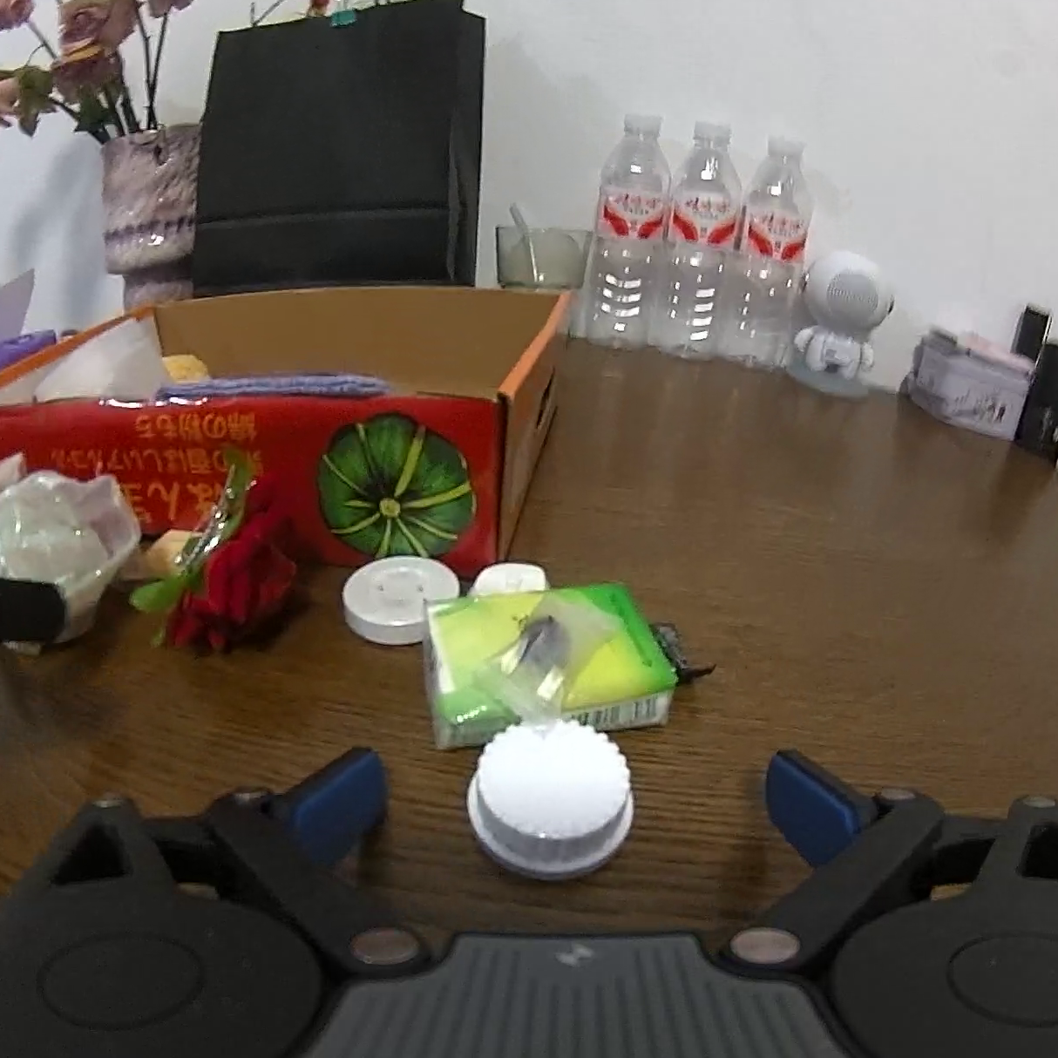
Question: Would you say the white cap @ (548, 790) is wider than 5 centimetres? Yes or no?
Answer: No.

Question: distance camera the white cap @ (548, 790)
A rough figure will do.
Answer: 15 centimetres.

